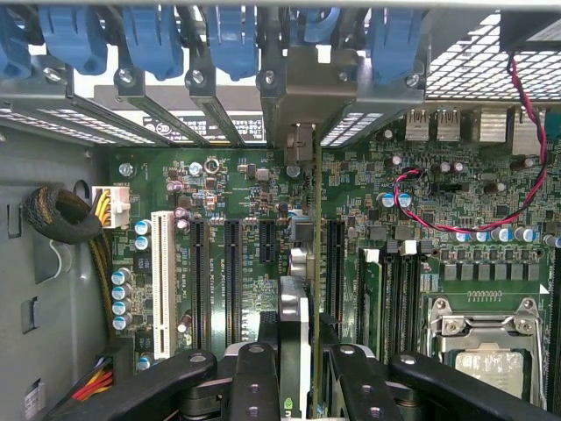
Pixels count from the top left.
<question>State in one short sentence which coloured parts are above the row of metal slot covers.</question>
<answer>The blue plastic clips are above the metal slot covers.</answer>
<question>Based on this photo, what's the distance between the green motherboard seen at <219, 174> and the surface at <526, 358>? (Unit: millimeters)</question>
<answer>220 mm.</answer>
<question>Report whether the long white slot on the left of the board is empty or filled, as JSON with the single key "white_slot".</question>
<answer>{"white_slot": "empty"}</answer>
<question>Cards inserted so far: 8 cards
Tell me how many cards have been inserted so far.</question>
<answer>8 cards</answer>
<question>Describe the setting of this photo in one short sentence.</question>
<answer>It shows the inside of a metal computer case.</answer>
